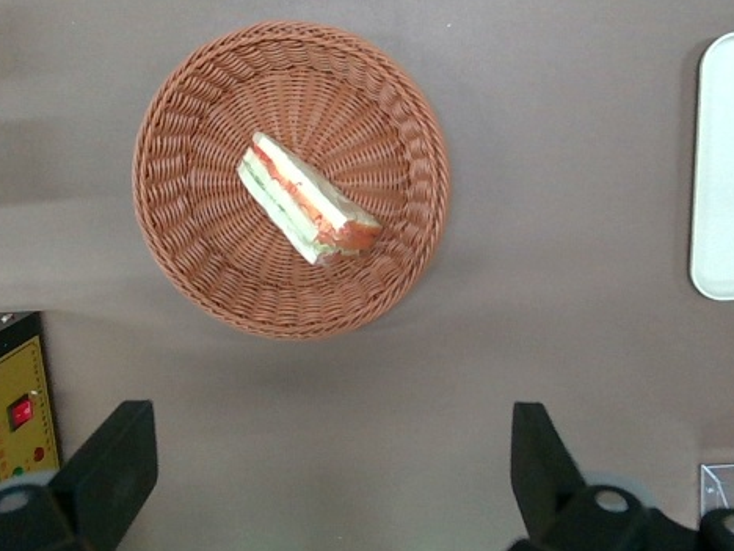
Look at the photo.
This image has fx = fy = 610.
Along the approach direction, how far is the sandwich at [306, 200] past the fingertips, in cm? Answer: The axial distance from the jaws to the sandwich at [306, 200] is 35.8 centimetres.
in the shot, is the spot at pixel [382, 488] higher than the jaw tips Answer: No.
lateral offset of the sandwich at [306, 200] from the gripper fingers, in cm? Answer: To be in line with the sandwich at [306, 200], the fingertips should slide 5.1 centimetres to the left.
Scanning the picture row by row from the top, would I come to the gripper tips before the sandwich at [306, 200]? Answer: No.
